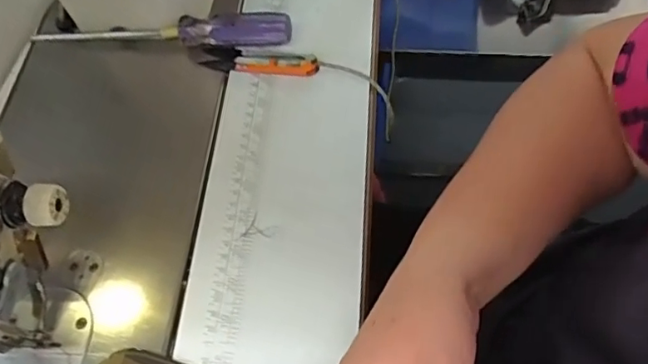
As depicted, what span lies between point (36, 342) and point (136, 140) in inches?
11.49

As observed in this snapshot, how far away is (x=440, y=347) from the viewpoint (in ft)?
0.819

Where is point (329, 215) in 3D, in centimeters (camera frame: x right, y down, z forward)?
(0.5, 2.4, 40.9)

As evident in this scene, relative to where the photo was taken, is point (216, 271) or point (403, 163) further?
point (403, 163)

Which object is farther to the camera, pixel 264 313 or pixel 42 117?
pixel 42 117

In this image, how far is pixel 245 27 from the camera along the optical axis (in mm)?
461

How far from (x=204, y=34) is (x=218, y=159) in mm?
116

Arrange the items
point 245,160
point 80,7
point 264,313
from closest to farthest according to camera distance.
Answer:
point 264,313
point 245,160
point 80,7

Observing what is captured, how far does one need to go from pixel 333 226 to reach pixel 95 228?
372mm

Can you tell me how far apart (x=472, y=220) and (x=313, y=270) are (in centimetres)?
11.9

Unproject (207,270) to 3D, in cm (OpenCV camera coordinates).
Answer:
(-7.8, 6.0, 38.6)

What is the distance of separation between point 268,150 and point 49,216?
18.4 centimetres

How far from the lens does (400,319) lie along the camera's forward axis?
26.3 cm

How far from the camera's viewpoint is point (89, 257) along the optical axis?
0.399 metres

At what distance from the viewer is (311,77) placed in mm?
454

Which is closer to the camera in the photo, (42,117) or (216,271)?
(216,271)

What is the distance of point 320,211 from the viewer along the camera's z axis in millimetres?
410

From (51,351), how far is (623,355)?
13.29 inches

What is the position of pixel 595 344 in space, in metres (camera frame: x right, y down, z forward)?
(0.147, 0.088, 0.294)

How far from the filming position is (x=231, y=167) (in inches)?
16.62

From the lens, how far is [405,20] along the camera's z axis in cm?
78.9

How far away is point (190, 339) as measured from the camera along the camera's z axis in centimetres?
36.4

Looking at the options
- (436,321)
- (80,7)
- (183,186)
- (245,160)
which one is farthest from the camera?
(183,186)
